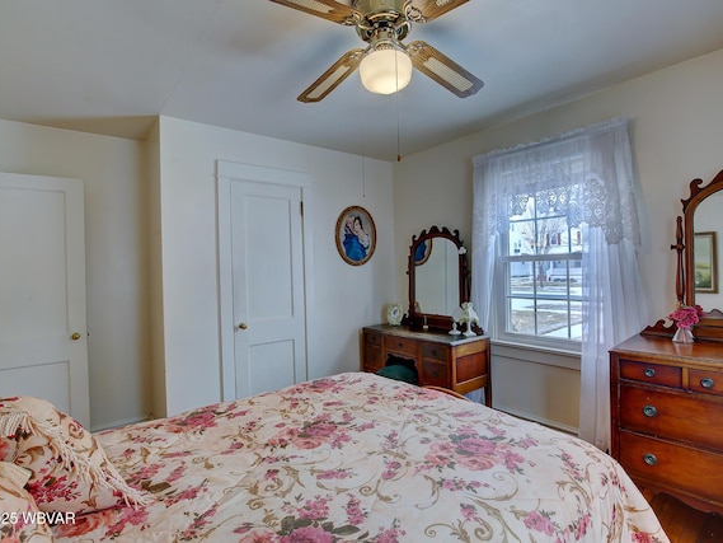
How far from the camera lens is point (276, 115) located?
272cm

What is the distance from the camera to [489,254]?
300cm

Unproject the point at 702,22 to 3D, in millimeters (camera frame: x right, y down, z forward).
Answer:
(1629, -1189, 1687)

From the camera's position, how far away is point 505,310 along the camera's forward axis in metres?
3.01

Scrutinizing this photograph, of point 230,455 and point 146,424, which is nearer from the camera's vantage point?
point 230,455

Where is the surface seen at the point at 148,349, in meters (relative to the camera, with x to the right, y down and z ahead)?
(-1.76, 0.64, 3.14)

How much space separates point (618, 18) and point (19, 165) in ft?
12.4

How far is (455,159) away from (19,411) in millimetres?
3237

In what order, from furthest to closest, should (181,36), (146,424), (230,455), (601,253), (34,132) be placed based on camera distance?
(34,132), (601,253), (181,36), (146,424), (230,455)

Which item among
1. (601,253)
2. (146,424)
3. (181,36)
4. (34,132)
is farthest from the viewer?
(34,132)

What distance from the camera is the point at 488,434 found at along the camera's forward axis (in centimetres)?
124

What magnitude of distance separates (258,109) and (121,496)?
93.9 inches

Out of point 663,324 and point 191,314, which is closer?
point 663,324

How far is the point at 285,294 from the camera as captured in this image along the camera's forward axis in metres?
3.26

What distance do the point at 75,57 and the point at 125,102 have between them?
0.48 metres

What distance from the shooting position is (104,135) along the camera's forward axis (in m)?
2.99

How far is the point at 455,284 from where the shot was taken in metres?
3.29

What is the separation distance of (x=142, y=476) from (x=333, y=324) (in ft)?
8.21

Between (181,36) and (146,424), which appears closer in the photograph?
(146,424)

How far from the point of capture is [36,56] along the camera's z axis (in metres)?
1.94

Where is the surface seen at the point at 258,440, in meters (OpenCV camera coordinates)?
(-0.36, 0.59, 1.31)

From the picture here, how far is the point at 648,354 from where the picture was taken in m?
1.75

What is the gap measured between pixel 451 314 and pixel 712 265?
1.79 meters
